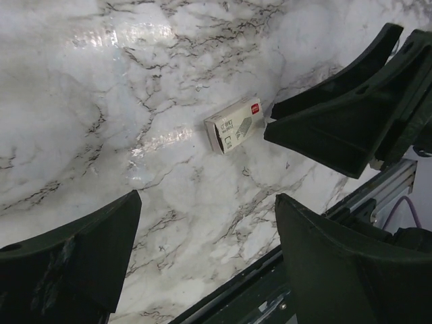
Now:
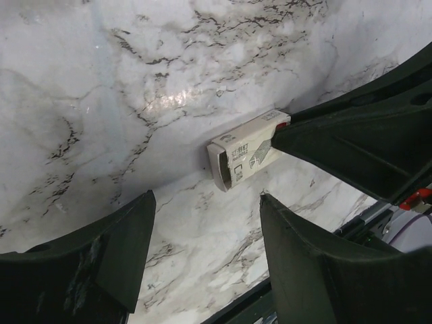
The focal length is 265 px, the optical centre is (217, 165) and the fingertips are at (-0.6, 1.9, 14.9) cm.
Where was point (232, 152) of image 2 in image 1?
[221, 126]
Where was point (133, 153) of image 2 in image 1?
[141, 131]
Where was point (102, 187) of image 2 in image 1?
[121, 156]
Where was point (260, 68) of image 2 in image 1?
[226, 70]
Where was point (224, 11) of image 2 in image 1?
[194, 33]
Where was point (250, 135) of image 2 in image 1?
[232, 113]
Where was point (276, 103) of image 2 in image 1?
[242, 96]
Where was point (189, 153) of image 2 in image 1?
[181, 133]
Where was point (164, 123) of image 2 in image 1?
[161, 110]
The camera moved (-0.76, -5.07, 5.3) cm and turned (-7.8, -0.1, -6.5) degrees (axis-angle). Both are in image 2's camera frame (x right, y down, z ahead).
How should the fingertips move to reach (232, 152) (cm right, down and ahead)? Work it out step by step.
Match in image 1: (221, 126)
Lens distortion: small
With the camera's turn undone = (221, 126) rotated by (7.8, 0.1, 6.5) degrees = (228, 89)
Disparity in y = 89 - 152 = -63 px
Pixels from centre = 89 - 165 = -76 px
Depth = (focal length × move down - pixels from centre × move ahead) / disparity = (265 × (-5.07) - (-76) × 5.3) / (-63) = (-1343.55 - (-402.8)) / (-63) = -940.75 / (-63) = 14.9 cm
Right of the camera = (x - centre x) × depth / focal length = (232 - 217) × 14.9 / 265 = 0.8 cm
Down from the camera = (y - centre y) × depth / focal length = (152 - 165) × 14.9 / 265 = -0.7 cm
Offset = (right, down, depth) - fingertips = (0.8, -0.7, 14.9) - (-0.6, 1.9, 14.9) = (1.4, -2.6, 0.0) cm
Between the fingers? no
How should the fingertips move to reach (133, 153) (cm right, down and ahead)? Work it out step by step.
Match in image 1: (141, 131)
Lens distortion: small
With the camera's turn undone = (141, 131) rotated by (7.8, 0.1, 6.5) degrees = (146, 85)
Disparity in y = 85 - 153 = -68 px
Pixels from centre = 85 - 165 = -80 px
Depth = (focal length × move down - pixels from centre × move ahead) / disparity = (265 × (-5.07) - (-80) × 5.3) / (-68) = (-1343.55 - (-424)) / (-68) = -919.55 / (-68) = 13.5 cm
Right of the camera = (x - centre x) × depth / focal length = (133 - 217) × 13.5 / 265 = -4.3 cm
Down from the camera = (y - centre y) × depth / focal length = (153 - 165) × 13.5 / 265 = -0.6 cm
Offset = (right, down, depth) - fingertips = (-4.3, -0.6, 13.5) - (-0.6, 1.9, 14.9) = (-3.7, -2.5, -1.4) cm
Between the fingers? no
